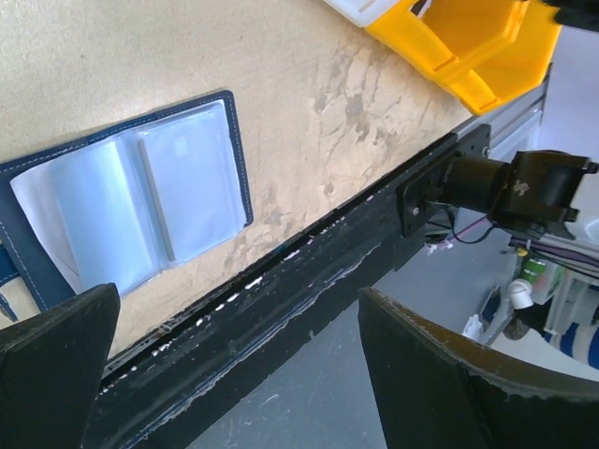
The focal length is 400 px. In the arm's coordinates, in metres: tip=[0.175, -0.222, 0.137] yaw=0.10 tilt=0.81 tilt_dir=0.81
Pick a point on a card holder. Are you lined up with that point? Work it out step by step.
Card holder: at (137, 167)
Where the gripper would land if lowered straight down: (118, 215)
Offset right in the image ≈ 0.016 m
Offset up in the image ≈ 0.025 m
Image right, in the arm's axes = (cos(yaw), sin(yaw)) = (cos(0.10), sin(0.10)) = (0.995, 0.100)
Image up, in the arm's axes = (-sin(yaw), cos(yaw)) = (-0.100, 0.995)
Move = offset right × image right + offset up × image up = 0.016 × (0.995, 0.100) + 0.025 × (-0.100, 0.995) = (0.013, 0.026) m
Goal = tip + move = (0.175, -0.222) + (0.013, 0.026) = (0.188, -0.196) m
Length of the move = √(0.013² + 0.026²) = 0.029 m
Lined up (within 0.02 m)? 0.029 ≥ 0.02, so no
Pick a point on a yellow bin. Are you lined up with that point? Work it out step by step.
Yellow bin: at (475, 44)
Where the gripper would land if lowered straight down: (118, 215)
Offset right in the image ≈ 0.305 m
Offset up in the image ≈ 0.107 m
Image right, in the arm's axes = (cos(yaw), sin(yaw)) = (cos(0.10), sin(0.10)) = (0.995, 0.100)
Image up, in the arm's axes = (-sin(yaw), cos(yaw)) = (-0.100, 0.995)
Move = offset right × image right + offset up × image up = 0.305 × (0.995, 0.100) + 0.107 × (-0.100, 0.995) = (0.293, 0.137) m
Goal = tip + move = (0.175, -0.222) + (0.293, 0.137) = (0.468, -0.085) m
Length of the move = √(0.293² + 0.137²) = 0.323 m
Lined up (within 0.02 m)? 0.323 ≥ 0.02, so no
